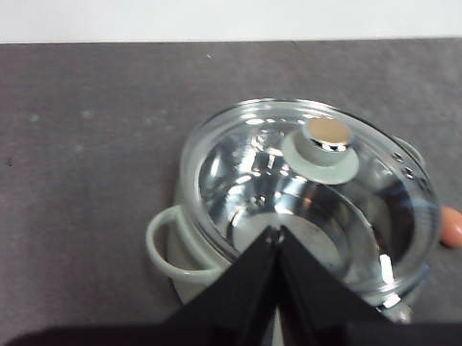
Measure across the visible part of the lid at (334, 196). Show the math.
True size ≈ 23.8 cm
Opposite edges: (182, 158), (438, 222)
Apparent size = √((438 − 182)² + (222 − 158)²) = 264 px
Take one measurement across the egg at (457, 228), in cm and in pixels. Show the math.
True size ≈ 4.4 cm
Opposite edges: (457, 211), (457, 247)
Apparent size = 247 − 211 = 36 px
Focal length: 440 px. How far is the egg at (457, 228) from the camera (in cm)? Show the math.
Distance from the camera = focal length × true size / apparent size = 440 × 4.4 / 36 = 53.8 cm
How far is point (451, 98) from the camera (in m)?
0.845
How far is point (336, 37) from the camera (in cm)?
94.0
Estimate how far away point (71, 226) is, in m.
0.462
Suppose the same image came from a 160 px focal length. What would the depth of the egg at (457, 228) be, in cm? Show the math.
Distance from the camera = focal length × true size / apparent size = 160 × 4.4 / 36 = 19.6 cm
